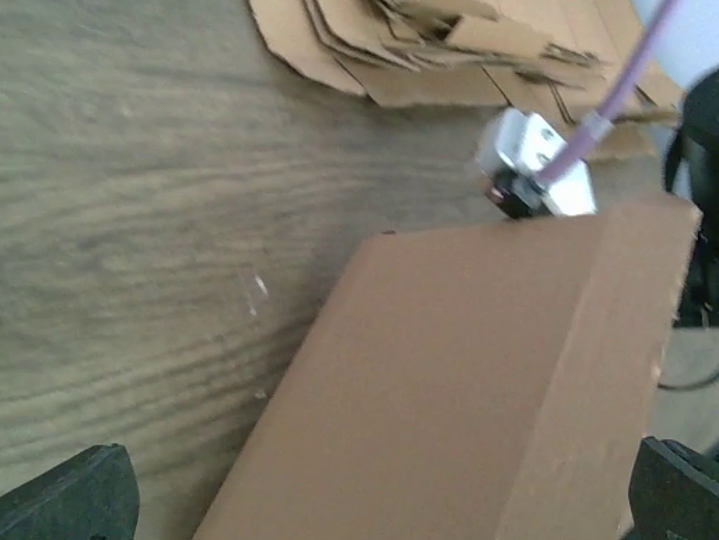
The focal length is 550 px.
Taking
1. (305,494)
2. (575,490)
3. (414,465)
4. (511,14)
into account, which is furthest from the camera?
(511,14)

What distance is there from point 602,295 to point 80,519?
179 mm

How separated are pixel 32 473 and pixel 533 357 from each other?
8.46 inches

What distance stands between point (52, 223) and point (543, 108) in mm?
470

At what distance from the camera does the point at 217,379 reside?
294 millimetres

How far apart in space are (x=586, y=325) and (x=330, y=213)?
214 mm

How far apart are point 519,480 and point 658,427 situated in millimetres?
411

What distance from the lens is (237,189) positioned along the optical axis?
34.0 centimetres

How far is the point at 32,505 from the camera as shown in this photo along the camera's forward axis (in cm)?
7.0

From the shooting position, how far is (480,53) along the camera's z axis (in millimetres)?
478

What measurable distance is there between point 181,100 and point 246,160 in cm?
5.3

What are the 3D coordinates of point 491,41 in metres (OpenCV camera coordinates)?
(0.116, -0.200, 0.475)

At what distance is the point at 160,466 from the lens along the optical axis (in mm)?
265

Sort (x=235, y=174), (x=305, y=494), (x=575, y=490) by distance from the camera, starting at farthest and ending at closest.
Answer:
(x=235, y=174)
(x=305, y=494)
(x=575, y=490)

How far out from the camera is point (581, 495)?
0.538 feet

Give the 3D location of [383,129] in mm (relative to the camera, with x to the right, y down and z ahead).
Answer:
(19, -110, 431)

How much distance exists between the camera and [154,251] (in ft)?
0.982

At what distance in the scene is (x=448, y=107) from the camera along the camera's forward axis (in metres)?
0.486

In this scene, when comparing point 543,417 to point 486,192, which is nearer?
point 543,417

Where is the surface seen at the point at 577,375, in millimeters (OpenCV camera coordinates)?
(75, 36, 185)

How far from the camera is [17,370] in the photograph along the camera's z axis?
0.247 metres

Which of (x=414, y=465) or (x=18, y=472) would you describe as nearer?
(x=414, y=465)

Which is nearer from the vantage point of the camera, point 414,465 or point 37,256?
point 414,465
